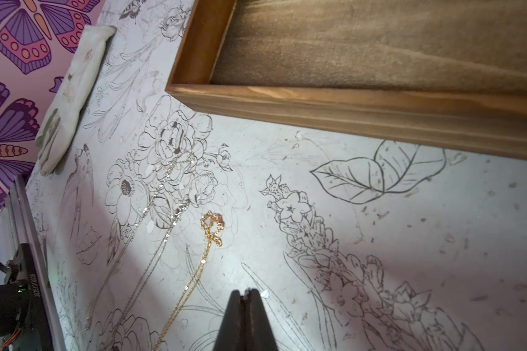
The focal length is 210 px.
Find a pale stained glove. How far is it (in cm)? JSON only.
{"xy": [73, 96], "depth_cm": 35.6}
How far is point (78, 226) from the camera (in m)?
0.28
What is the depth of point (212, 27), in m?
0.19
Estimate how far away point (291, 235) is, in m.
0.14
